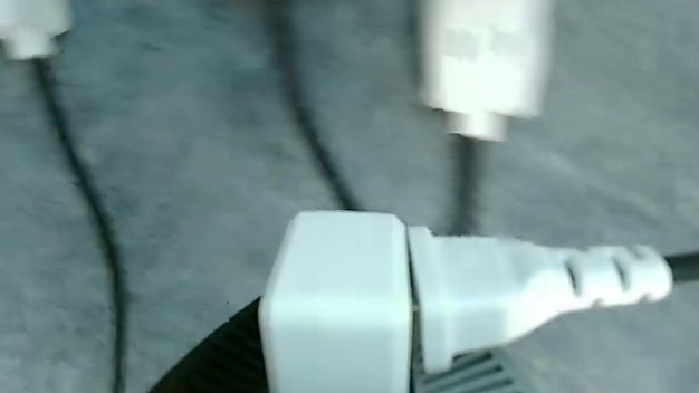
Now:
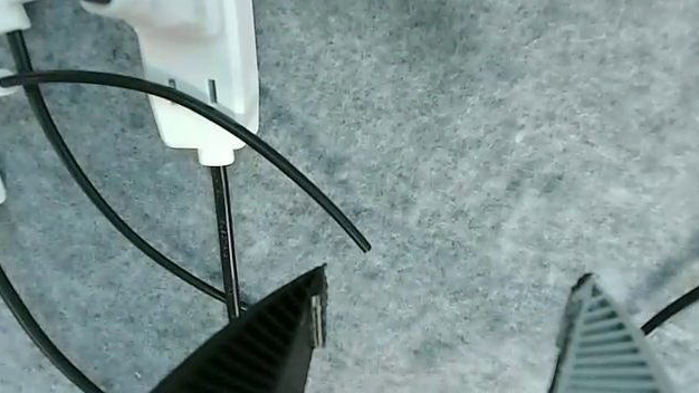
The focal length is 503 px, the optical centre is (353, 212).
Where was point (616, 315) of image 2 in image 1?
on the gripper
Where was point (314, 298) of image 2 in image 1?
on the gripper
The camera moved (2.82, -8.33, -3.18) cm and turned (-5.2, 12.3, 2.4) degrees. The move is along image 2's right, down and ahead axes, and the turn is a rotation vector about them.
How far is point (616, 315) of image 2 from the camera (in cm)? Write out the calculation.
Match in image 1: it moves with the camera, so can't triangulate
Depth: about 10.4 cm
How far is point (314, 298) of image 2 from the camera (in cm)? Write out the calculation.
Match in image 1: it moves with the camera, so can't triangulate
Depth: about 12.4 cm
